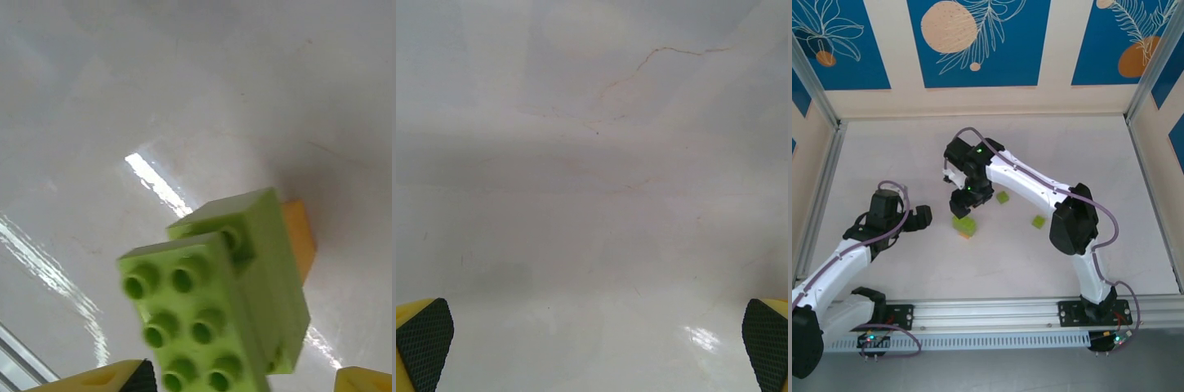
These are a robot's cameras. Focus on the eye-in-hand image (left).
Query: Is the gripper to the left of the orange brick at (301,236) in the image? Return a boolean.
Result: true
